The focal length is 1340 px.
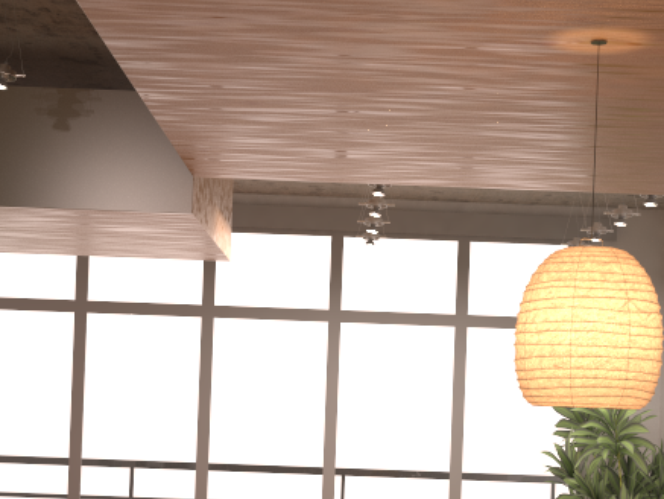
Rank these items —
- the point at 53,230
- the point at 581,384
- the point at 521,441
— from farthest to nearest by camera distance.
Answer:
1. the point at 521,441
2. the point at 53,230
3. the point at 581,384

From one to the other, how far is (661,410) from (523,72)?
22.8ft

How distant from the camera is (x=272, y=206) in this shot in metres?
10.9

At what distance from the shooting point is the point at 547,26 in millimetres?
3732

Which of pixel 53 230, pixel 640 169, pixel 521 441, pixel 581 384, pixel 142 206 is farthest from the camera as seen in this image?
pixel 521 441

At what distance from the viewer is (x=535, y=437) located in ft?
35.0

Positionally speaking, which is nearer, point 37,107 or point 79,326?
point 37,107

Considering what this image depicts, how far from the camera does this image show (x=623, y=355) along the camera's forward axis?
11.7ft

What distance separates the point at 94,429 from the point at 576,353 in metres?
7.68

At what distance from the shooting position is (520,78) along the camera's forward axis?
431 cm

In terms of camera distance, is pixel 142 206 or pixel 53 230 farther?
pixel 53 230

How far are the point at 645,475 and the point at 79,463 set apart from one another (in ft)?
14.8

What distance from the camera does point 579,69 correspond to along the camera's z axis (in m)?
4.17

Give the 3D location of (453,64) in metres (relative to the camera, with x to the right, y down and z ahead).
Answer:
(0.37, -0.56, 4.18)

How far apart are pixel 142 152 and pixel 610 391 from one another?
3.45 m

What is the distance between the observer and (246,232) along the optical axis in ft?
35.7

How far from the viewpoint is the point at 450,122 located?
5007 mm

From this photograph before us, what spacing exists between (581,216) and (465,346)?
1400mm

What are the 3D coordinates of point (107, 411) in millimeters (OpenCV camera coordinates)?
(-1806, 1300, 10716)

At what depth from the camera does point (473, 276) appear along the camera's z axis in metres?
10.8

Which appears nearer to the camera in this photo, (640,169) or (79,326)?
(640,169)

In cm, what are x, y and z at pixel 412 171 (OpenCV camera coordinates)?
(36, -34, 606)

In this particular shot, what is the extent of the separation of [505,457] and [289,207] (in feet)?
8.68
